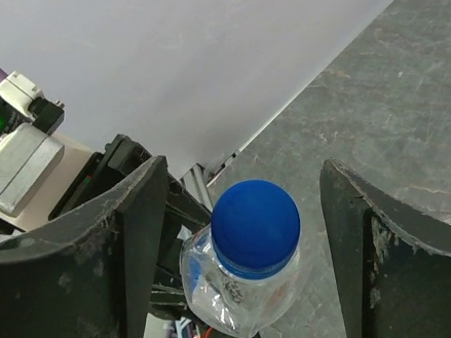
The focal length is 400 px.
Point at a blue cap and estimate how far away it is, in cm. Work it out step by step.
Position in the image: (256, 222)
Edges: (255, 180), (255, 278)
Size in the image = 278 - 180 = 98 px
Physical size: about 3.2 cm
Distance = focal length * physical size / size in the image = 400 * 3.2 / 98 = 13.1 cm
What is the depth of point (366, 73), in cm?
64.7
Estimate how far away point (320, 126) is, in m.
0.650
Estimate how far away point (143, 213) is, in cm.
11.1
